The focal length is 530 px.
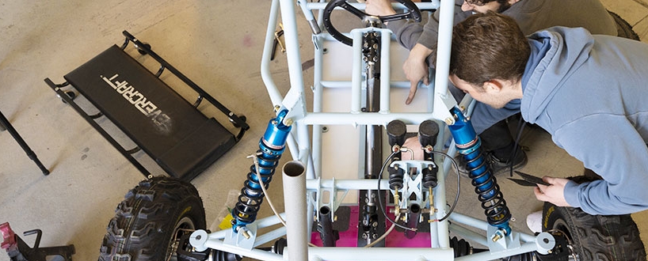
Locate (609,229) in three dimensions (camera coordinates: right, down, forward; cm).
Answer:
(99, 34, 175)

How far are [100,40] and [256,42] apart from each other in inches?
41.3

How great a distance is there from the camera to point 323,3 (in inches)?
96.7

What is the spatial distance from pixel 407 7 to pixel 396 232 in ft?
3.02

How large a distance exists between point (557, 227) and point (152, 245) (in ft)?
4.98

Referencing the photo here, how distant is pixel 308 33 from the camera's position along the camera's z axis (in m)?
3.41

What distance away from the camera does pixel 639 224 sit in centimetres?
253

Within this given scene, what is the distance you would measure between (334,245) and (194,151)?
1208 millimetres

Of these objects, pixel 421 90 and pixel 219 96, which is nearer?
pixel 421 90

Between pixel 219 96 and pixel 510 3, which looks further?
pixel 219 96

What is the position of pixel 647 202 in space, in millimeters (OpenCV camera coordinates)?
(915, 205, 1432)

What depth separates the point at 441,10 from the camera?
153 centimetres

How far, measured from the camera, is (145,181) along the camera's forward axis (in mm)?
2089

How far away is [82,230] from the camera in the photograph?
2752 millimetres

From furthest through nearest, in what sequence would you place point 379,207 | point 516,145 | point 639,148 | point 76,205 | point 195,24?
point 195,24 > point 76,205 > point 516,145 > point 379,207 > point 639,148

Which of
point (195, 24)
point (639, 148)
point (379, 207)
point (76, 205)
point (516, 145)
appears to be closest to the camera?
point (639, 148)

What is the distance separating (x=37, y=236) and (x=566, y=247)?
2271 mm

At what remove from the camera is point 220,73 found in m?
3.29

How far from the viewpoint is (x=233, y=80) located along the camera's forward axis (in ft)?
10.7

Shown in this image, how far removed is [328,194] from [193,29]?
1961mm

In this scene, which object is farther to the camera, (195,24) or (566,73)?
(195,24)

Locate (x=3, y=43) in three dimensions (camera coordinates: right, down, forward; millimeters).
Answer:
(-2115, -579, 3620)

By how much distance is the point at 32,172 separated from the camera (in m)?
3.02
